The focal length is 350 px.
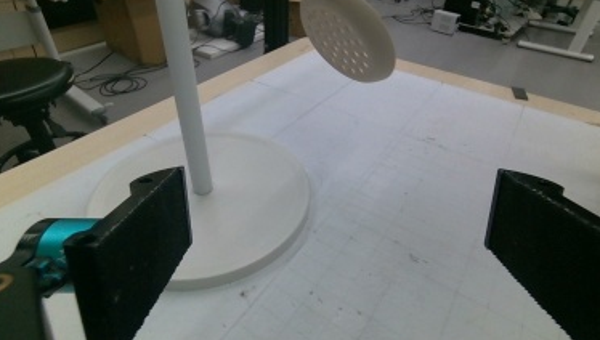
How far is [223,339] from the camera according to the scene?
24.2cm

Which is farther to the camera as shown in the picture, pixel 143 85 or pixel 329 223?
pixel 143 85

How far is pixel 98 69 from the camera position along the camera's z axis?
2.060m

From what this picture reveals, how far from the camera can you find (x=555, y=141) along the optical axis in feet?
1.494

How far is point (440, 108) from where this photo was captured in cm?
51.7

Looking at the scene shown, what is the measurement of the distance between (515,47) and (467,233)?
2.940m

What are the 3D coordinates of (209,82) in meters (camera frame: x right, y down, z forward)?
(-0.156, -0.151, 0.601)

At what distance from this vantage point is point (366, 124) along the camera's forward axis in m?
0.470

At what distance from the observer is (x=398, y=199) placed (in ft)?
1.174

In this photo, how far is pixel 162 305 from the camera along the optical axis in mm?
260

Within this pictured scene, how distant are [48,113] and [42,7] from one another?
150.1cm

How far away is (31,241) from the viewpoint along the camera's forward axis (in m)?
0.062

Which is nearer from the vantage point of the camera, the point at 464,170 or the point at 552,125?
the point at 464,170

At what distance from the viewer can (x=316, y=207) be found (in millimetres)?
344

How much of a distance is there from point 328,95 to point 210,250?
1.071 ft

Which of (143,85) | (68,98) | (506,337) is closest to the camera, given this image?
(506,337)

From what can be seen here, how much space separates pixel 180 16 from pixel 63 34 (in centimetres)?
250.0

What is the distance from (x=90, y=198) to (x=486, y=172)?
42.1 centimetres

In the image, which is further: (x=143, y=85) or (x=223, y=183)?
(x=143, y=85)

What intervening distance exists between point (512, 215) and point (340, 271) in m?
0.221

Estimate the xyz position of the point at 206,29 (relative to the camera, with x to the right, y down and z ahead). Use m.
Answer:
(-0.652, -0.976, 2.409)

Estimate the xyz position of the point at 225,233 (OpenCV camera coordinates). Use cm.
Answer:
(-6.4, 5.5, 30.2)

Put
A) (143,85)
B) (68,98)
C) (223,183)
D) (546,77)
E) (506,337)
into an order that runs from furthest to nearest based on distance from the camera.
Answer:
(546,77) > (143,85) > (68,98) > (223,183) > (506,337)
